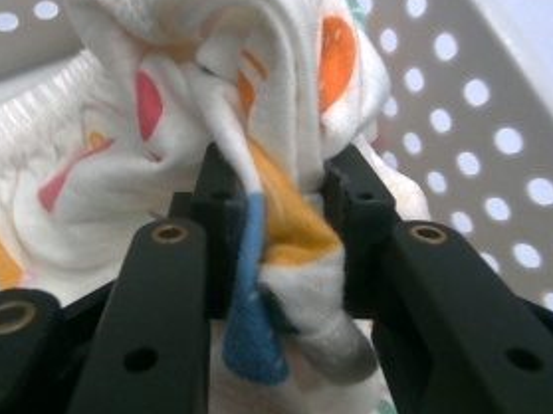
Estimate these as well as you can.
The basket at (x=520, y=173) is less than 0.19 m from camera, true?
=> yes
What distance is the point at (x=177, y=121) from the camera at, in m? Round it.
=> approximately 0.10 m
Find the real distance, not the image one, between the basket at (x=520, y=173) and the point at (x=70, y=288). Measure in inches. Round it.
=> approximately 5 in
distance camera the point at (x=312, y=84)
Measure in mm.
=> approximately 95 mm
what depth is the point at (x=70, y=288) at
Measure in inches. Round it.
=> approximately 5 in
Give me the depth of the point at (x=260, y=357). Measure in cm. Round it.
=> approximately 8 cm
